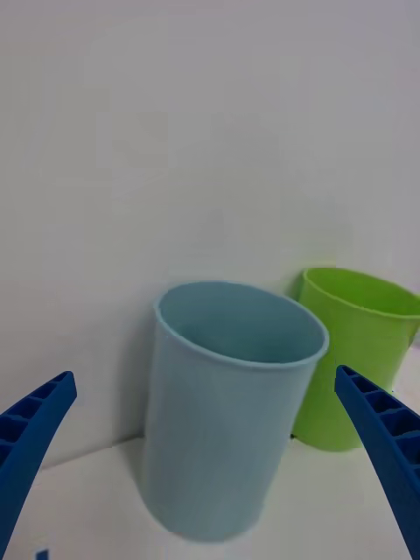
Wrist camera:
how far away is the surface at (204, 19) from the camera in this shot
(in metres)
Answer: 0.280 meters
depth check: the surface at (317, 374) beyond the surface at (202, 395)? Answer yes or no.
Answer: Yes
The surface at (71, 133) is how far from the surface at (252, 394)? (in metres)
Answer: 0.248 meters
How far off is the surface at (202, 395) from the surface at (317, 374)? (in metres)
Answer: 0.235 meters
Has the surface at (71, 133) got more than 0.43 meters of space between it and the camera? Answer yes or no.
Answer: No
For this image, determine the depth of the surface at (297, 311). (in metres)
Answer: 0.370 meters
